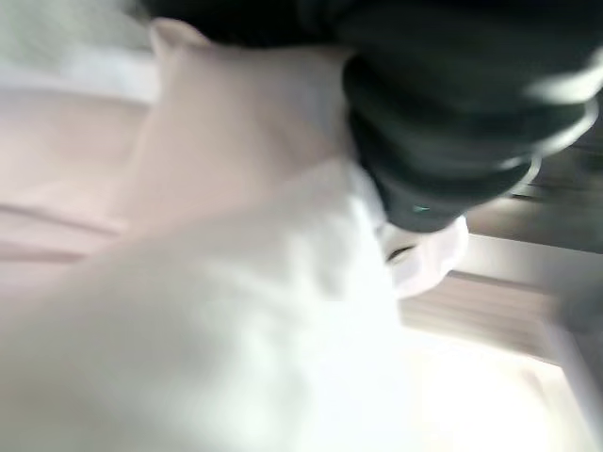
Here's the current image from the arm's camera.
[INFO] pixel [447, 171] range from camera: 6.6 cm
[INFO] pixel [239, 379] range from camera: 6.1 cm
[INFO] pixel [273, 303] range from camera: 7.0 cm
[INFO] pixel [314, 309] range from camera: 7.3 cm
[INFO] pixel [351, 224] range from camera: 7.6 cm
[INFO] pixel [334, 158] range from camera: 7.3 cm
